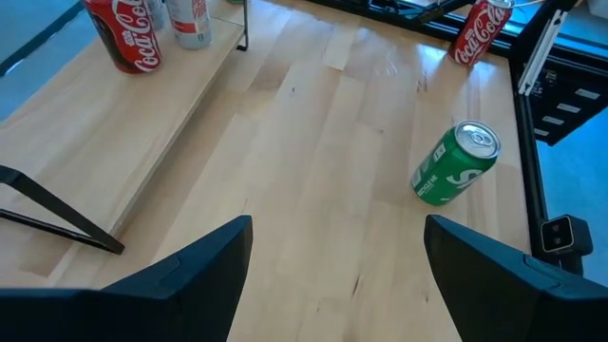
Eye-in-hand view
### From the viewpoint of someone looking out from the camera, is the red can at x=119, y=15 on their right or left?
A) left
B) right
A

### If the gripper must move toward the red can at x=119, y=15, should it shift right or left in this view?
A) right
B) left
B

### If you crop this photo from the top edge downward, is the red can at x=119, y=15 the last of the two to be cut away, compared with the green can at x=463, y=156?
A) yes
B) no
B

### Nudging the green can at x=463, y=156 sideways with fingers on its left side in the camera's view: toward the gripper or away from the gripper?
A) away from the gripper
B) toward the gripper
A

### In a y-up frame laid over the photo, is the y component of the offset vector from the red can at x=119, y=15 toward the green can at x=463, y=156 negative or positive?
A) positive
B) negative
B

